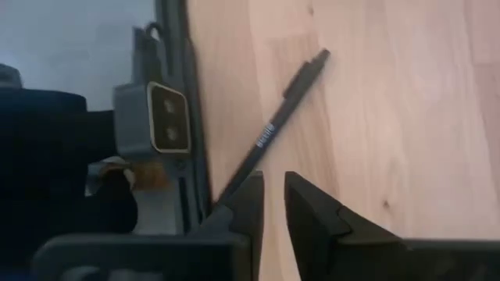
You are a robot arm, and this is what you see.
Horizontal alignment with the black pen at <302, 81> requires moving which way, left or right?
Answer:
right
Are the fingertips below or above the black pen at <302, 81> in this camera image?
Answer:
below
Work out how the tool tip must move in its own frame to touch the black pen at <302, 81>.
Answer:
right by 2.6 cm, then up by 3.1 cm, then forward by 8.5 cm
